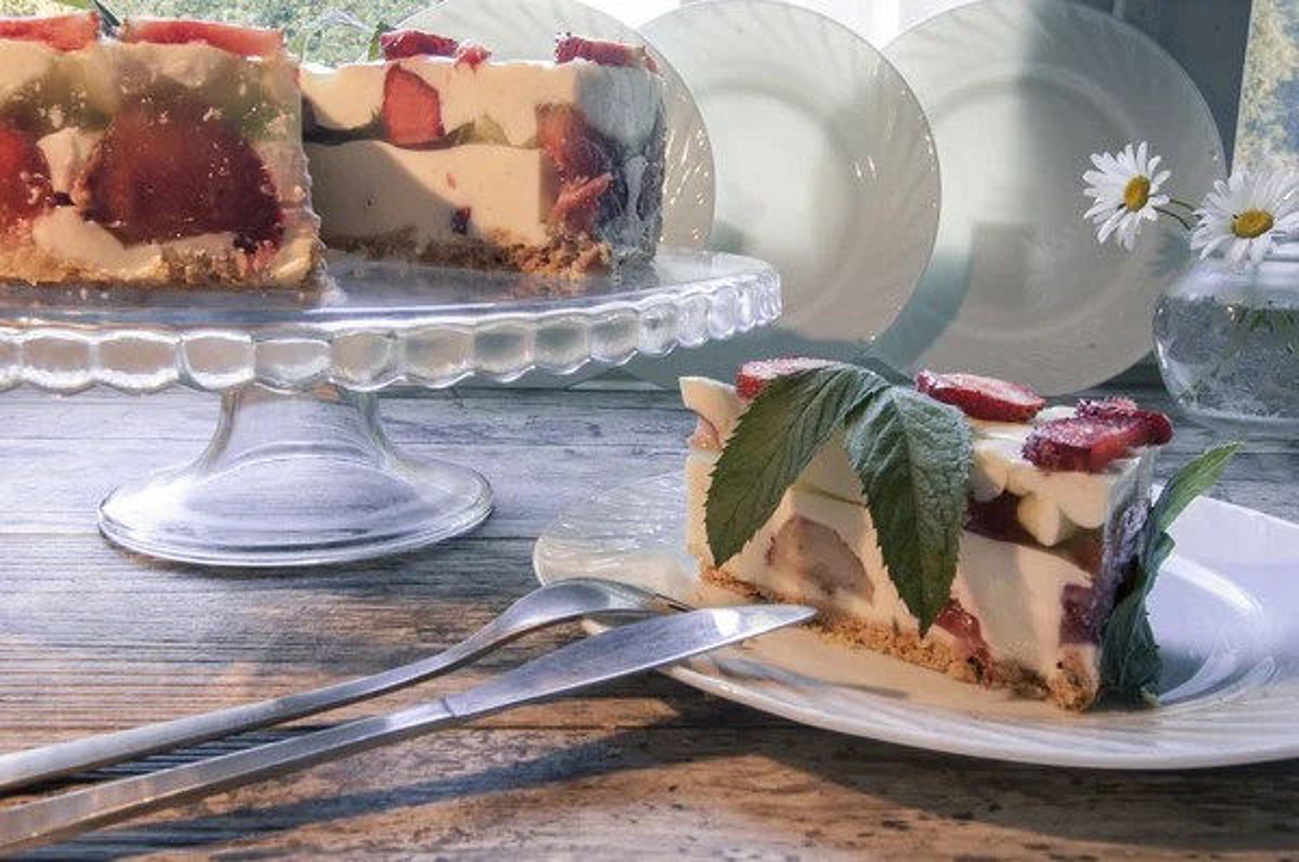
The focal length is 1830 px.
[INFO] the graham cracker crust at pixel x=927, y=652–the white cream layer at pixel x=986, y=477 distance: 4.0 centimetres
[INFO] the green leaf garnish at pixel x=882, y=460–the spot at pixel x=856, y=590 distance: 4.2 centimetres
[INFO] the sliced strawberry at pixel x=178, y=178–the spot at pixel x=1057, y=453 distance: 22.7 centimetres
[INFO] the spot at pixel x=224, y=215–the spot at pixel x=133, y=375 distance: 9.6 centimetres
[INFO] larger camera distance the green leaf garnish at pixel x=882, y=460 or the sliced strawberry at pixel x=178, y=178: the sliced strawberry
